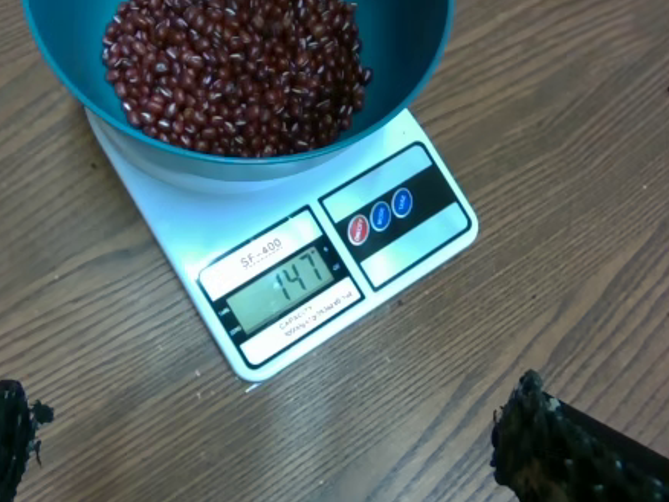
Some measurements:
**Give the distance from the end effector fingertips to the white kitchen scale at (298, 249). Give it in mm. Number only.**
157

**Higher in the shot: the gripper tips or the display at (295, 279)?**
The display at (295, 279)

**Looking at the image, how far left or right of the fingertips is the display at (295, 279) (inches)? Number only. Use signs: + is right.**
0.4

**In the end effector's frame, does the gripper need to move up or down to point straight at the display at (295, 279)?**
down

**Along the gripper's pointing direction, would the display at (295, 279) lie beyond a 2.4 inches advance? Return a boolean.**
True

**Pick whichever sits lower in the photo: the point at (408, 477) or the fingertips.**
The point at (408, 477)

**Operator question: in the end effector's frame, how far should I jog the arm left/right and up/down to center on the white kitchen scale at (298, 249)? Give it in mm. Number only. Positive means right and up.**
(12, -44)

